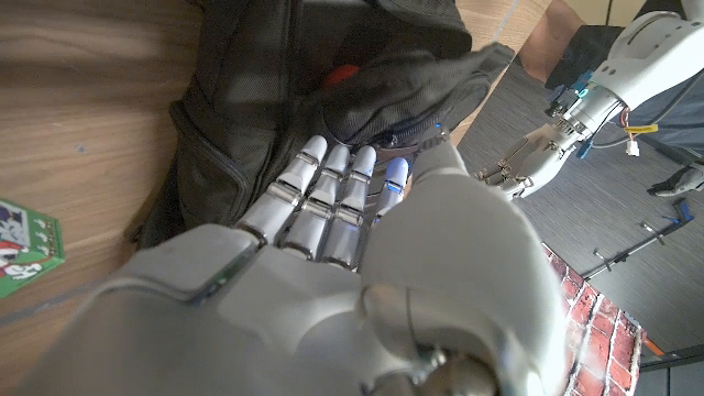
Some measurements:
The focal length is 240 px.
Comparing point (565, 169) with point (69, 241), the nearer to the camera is point (69, 241).
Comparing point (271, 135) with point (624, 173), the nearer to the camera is point (271, 135).
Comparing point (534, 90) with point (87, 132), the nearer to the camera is point (87, 132).
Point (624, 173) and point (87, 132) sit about 2.163 meters from each other.
